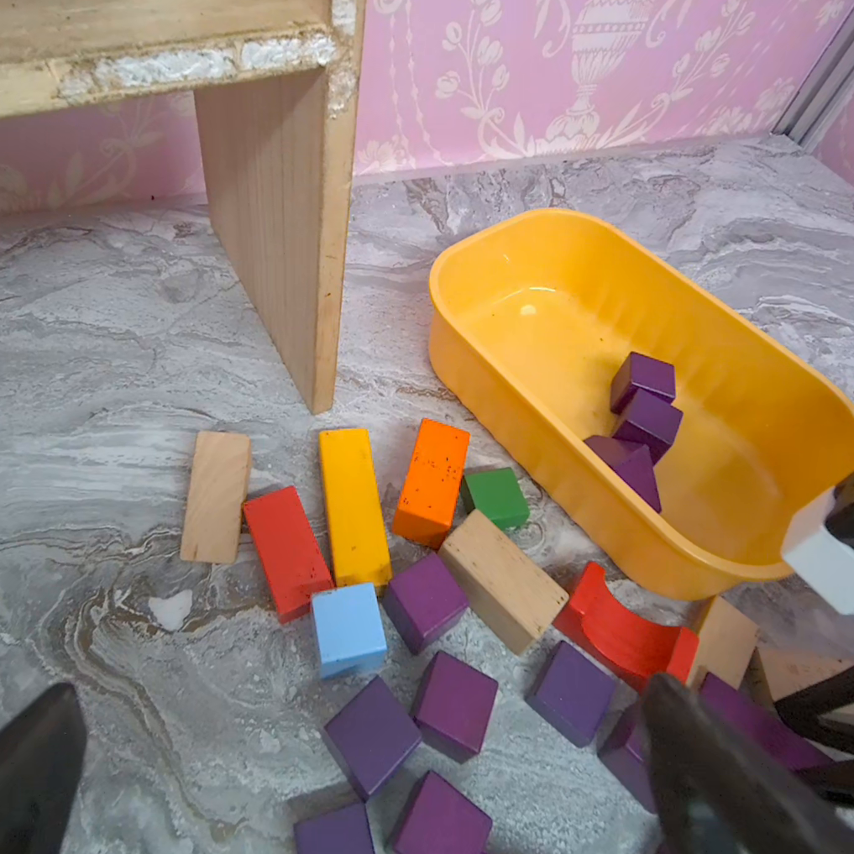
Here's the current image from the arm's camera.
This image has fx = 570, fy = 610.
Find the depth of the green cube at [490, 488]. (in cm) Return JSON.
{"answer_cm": 32.4}
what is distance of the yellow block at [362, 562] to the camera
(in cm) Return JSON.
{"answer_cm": 29.1}
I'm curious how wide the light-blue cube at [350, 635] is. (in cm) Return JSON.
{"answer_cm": 3.0}
